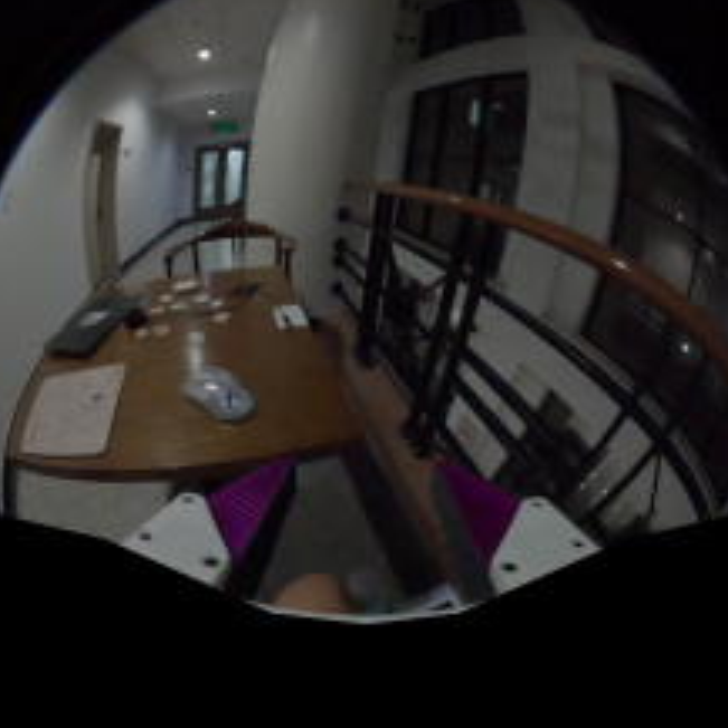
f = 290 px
**Question:** Depth reading at the wooden chair near (233, 233)? A rough figure will do. Reply in plain English.
**Answer:** Approximately 1.3 meters.

**Question:** At what distance from the camera does the white pillar near (320, 135) appear? A rough figure will do. Reply in plain English.
**Answer:** I'd say 1.3 meters.

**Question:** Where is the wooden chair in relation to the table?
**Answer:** The wooden chair is at the far end of the table.

**Question:** How far does the camera sit from the wooden table near (276, 414)? A rough figure will do. Reply in plain English.
**Answer:** Looks like 0.4 meters.

**Question:** Which is closest to the camera between the grey mouse near (219, 397) and the wooden handrail near (528, 226)? Reply in plain English.
**Answer:** The grey mouse sits closer.

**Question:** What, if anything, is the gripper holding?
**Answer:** Nothing

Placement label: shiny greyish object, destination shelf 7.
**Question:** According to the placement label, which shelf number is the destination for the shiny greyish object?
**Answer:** The destination is shelf 7.

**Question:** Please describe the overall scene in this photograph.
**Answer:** The photograph shows a dim indoor area with a wooden table bearing several items, including a pale mat, a dark flat object and a shiny greyish object. A railing with a wooden handrail runs along the right side, with large dark windows beyond it. On the left, a corridor leads past a doorway to a double door beneath a green sign.

